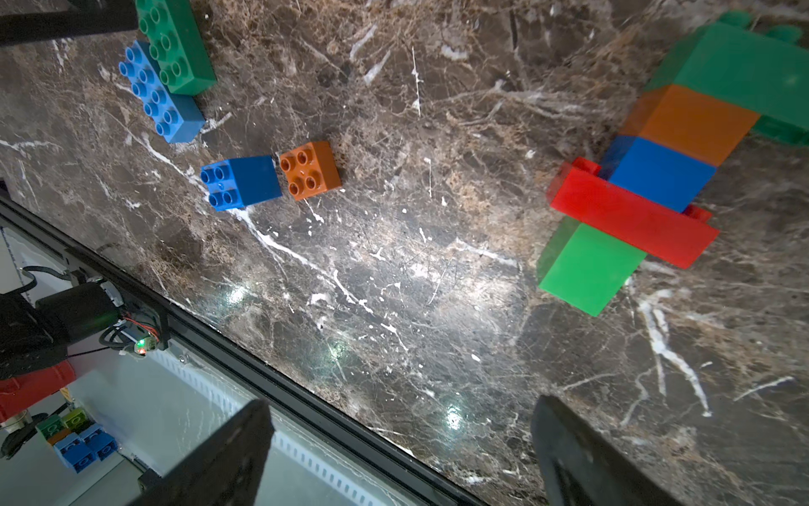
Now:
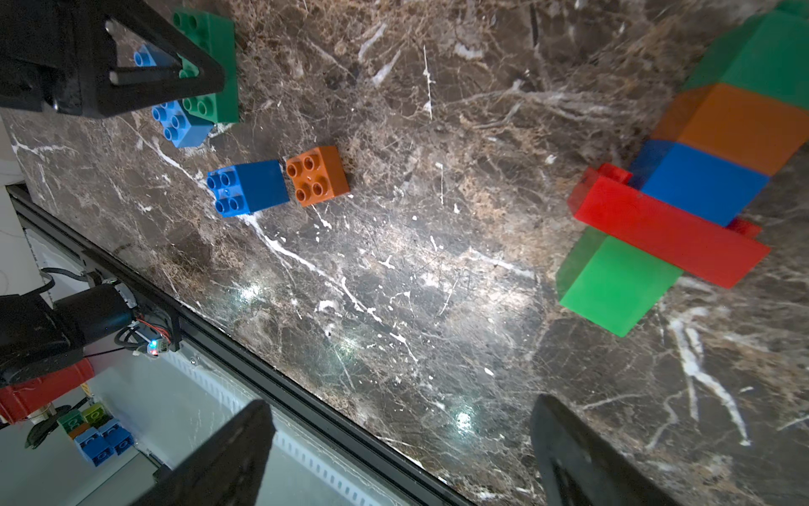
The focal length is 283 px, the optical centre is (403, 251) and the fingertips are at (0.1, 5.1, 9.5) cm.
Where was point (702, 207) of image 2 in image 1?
[662, 195]
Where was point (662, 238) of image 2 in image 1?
[628, 224]
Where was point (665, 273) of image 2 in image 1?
[631, 256]
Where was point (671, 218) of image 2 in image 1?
[635, 206]
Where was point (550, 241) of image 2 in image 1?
[530, 231]
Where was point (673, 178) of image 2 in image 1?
[636, 170]
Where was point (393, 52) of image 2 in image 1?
[383, 52]
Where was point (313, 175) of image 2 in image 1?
[306, 169]
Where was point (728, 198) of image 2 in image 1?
[682, 187]
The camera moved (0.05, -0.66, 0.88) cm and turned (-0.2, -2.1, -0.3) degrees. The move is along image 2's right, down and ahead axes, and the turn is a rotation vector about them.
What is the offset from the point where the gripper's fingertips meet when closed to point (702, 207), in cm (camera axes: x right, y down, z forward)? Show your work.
Match in image 1: (662, 195)
Lens distortion: small
Without the rotation = (662, 195) rotated by (0.2, 2.1, 0.3) degrees = (682, 193)
Parallax in x = 682 - 702 = -20 px
Pixels from centre = 682 - 403 = 279 px
Depth = (focal length × move right - pixels from centre × move ahead) / parallax = (283 × 0.05 - 279 × 0.88) / (-20) = (14.15 - 245.52) / (-20) = -231.37 / (-20) = 11.6 cm
Right of the camera = (x - centre x) × depth / focal length = (702 - 403) × 11.6 / 283 = 12.3 cm
Down from the camera = (y - centre y) × depth / focal length = (207 - 251) × 11.6 / 283 = -1.8 cm
Offset = (right, down, depth) - fingertips = (12.3, -1.8, 11.6) - (0.1, 5.1, 9.5) = (12.2, -6.9, 2.1) cm
Between the fingers? no
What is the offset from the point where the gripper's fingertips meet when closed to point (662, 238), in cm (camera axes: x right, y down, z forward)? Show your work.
Match in image 1: (628, 224)
Lens distortion: small
Without the rotation = (628, 224) rotated by (0.2, 2.1, 0.3) degrees = (646, 223)
Parallax in x = 646 - 662 = -16 px
Pixels from centre = 646 - 403 = 243 px
Depth = (focal length × move right - pixels from centre × move ahead) / parallax = (283 × 0.05 - 243 × 0.88) / (-16) = (14.15 - 213.84) / (-16) = -199.69 / (-16) = 12.5 cm
Right of the camera = (x - centre x) × depth / focal length = (662 - 403) × 12.5 / 283 = 11.4 cm
Down from the camera = (y - centre y) × depth / focal length = (238 - 251) × 12.5 / 283 = -0.6 cm
Offset = (right, down, depth) - fingertips = (11.4, -0.6, 12.5) - (0.1, 5.1, 9.5) = (11.3, -5.7, 3.0) cm
Between the fingers? no
